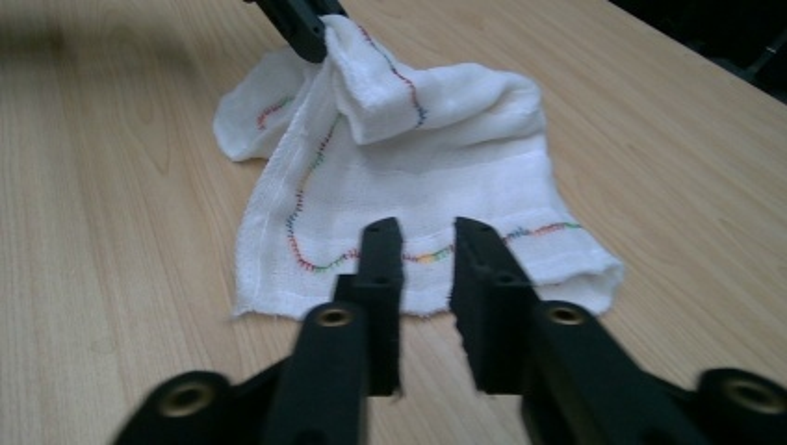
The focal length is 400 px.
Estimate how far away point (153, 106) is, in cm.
26.5
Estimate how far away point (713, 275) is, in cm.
22.8
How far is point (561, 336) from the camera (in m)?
0.065
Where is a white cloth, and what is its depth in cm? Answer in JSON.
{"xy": [375, 165], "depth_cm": 21.9}
